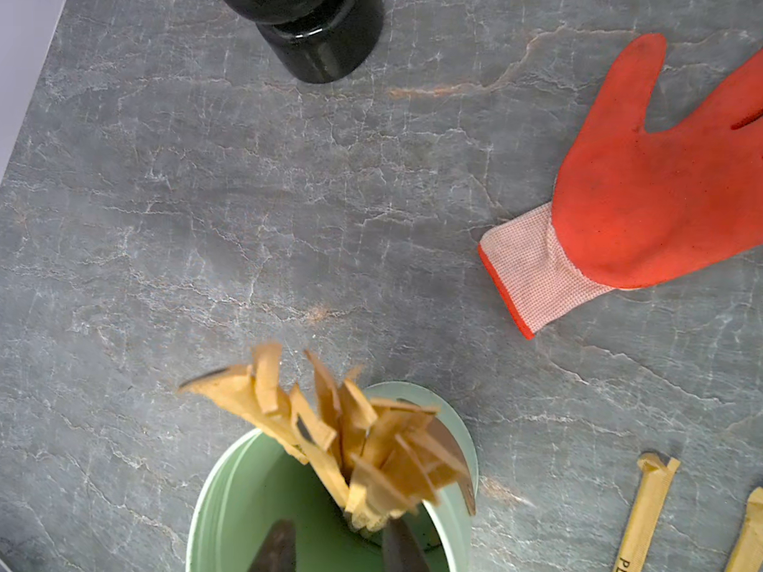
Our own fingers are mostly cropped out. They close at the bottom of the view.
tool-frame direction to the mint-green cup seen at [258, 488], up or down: down
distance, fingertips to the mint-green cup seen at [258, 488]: 11.5 cm
